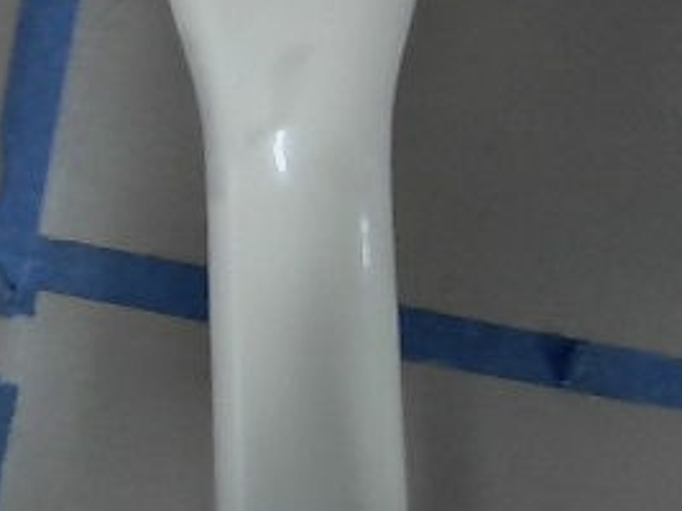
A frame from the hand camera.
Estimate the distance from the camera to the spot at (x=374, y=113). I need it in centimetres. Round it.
15 cm
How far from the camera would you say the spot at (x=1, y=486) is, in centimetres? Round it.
21 cm
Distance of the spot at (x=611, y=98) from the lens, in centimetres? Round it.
23 cm
